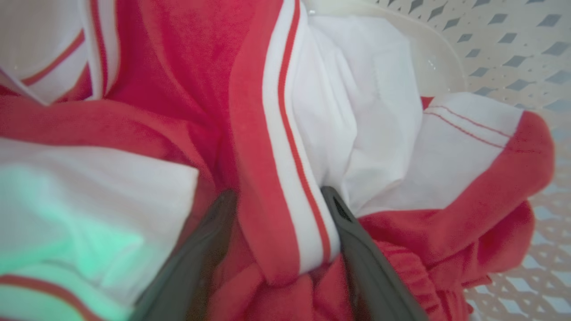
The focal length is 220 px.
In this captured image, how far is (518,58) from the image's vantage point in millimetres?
147

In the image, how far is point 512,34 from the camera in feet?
0.466

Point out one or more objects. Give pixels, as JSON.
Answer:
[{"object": "clothes", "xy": [379, 134]}]

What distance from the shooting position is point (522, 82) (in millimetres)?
151
